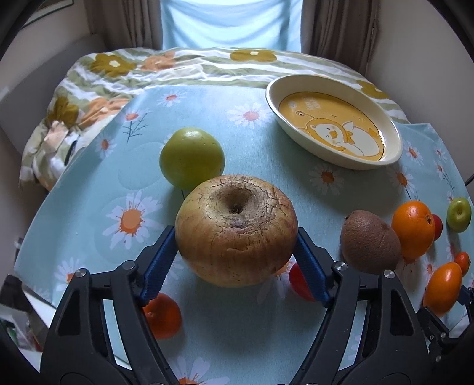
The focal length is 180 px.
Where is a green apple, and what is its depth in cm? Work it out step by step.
Pixel: (191, 158)
Edges: (162, 171), (218, 142)
Size in pixels = sqrt((218 - 162)^2 + (171 - 142)^2) = 63 px
True size ≈ 5.2 cm
Distance = focal length * true size / size in pixels = 180 * 5.2 / 63 = 14.9 cm
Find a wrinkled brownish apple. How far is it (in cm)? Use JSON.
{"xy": [237, 225], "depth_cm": 8.2}
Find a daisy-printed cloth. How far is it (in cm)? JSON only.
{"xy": [112, 202], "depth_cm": 16.0}
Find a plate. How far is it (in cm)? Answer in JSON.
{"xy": [329, 118], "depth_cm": 22.4}
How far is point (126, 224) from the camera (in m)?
0.147
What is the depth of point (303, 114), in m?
0.226
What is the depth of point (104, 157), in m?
0.198
